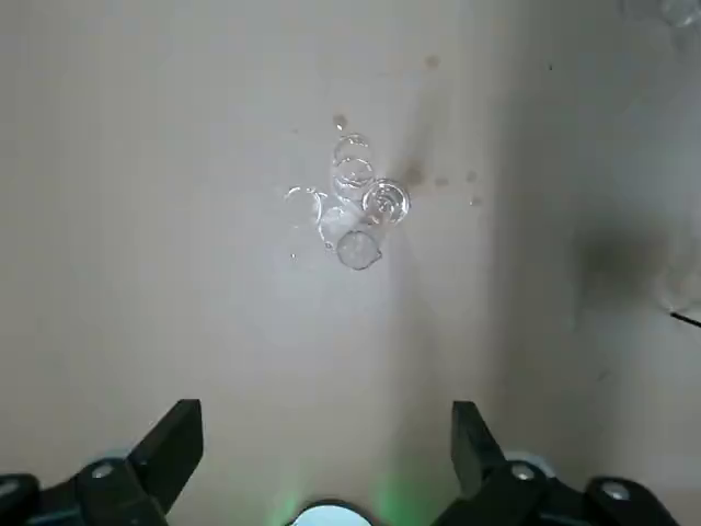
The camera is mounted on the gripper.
1. I want to know how far point (x=428, y=105) is from the camera. (in meters) Round it.
0.50 m, roughly.
2. Where along the depth axis is point (x=310, y=327), counting from the camera? (in meters) Round it.
Its depth is about 0.61 m.
3. Point (x=280, y=16) or point (x=210, y=393), which one's closer?
Closer: point (x=280, y=16)
4. distance from camera to point (x=330, y=171)? (in meters) Round it.
About 0.54 m.
5. How far off is point (x=186, y=452) from whoever took this picture? (in meters) Round it.
Close to 0.13 m.
6. Find the depth of point (x=443, y=132). (in meters) Round it.
That's 0.50 m.
